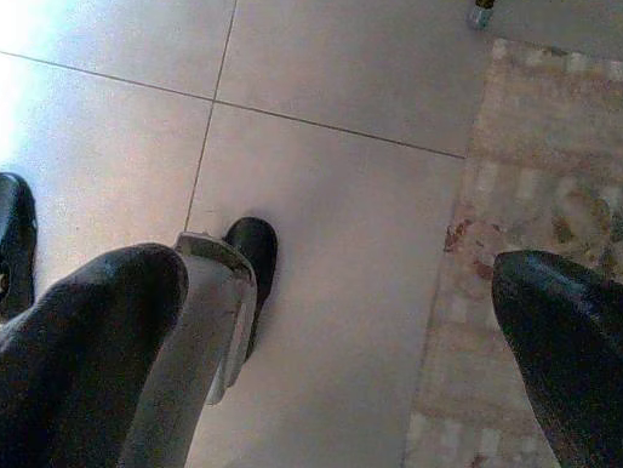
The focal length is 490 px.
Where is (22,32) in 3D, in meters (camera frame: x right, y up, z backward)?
(-0.360, 0.251, -0.582)

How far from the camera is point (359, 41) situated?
0.591 meters

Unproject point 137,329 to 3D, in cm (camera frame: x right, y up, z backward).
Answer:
(-3.0, -1.6, -8.3)

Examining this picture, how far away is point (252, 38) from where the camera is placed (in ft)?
1.929

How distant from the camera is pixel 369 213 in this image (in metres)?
0.618

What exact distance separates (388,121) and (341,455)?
0.437 metres

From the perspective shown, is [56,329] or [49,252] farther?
[49,252]

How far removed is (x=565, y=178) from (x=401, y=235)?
0.722 feet

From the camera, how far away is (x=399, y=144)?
2.002 feet

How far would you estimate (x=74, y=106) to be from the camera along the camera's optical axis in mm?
593

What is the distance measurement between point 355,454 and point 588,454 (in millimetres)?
633

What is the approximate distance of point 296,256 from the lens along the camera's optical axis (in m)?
0.620

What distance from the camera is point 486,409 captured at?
0.650 m

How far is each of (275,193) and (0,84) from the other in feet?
1.218

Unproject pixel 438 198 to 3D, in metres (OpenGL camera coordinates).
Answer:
(0.160, 0.045, -0.620)

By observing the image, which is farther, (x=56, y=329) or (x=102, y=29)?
(x=102, y=29)

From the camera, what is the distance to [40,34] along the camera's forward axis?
1.912 ft

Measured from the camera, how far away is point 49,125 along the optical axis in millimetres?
594

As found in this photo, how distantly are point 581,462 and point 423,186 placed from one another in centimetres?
55.8

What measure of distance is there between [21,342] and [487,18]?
647mm
